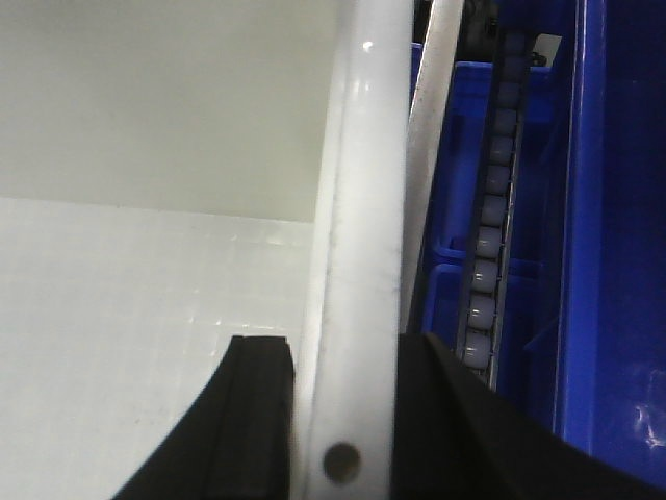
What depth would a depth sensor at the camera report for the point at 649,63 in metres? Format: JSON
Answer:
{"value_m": 0.544}
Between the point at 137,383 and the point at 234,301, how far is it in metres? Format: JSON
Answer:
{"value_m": 0.072}
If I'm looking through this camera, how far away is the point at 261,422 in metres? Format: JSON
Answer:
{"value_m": 0.084}
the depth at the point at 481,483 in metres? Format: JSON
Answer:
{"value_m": 0.071}
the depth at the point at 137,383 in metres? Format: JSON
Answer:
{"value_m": 0.304}
